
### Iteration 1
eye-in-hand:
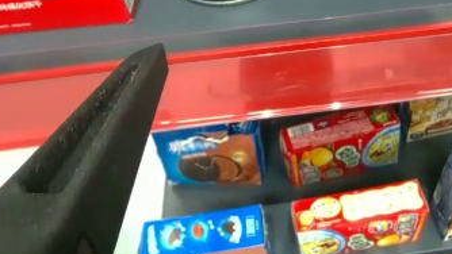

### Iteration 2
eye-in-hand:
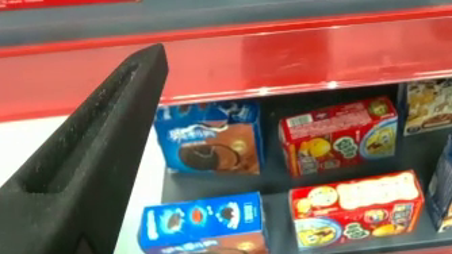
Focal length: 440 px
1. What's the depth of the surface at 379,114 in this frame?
approximately 21.8 in
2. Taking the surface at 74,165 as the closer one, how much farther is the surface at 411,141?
approximately 20.3 in
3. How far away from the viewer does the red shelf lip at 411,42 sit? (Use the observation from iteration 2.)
approximately 8.7 in
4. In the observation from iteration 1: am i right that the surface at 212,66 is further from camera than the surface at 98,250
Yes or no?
yes
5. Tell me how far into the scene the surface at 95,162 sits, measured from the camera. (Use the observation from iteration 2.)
approximately 3.6 in
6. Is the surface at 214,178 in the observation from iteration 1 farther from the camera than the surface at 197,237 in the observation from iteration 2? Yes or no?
yes
